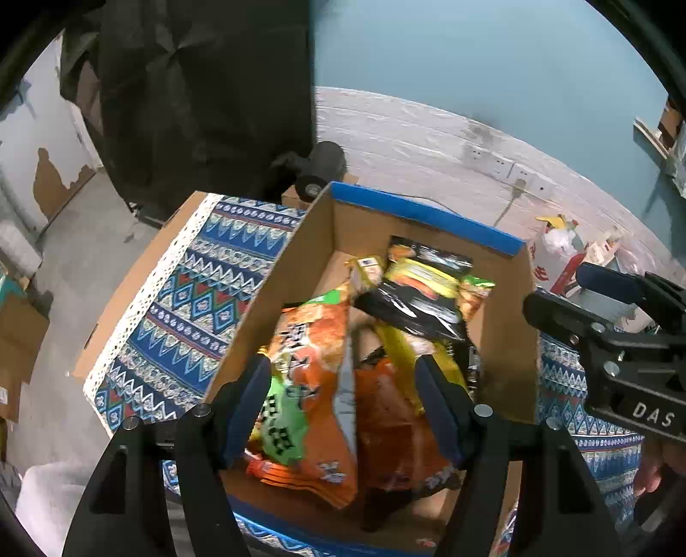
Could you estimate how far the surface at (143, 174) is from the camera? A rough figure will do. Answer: The image puts the surface at (143, 174) at a depth of 473 mm.
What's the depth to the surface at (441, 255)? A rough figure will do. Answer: From the look of it, the surface at (441, 255) is 229 mm from the camera.
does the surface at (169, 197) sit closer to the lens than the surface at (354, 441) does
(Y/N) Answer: N
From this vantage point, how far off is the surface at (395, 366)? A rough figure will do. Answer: The distance between the lens and the surface at (395, 366) is 193 mm.
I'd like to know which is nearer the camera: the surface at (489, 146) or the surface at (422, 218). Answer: Checking the surface at (489, 146) against the surface at (422, 218), the one with less depth is the surface at (422, 218).
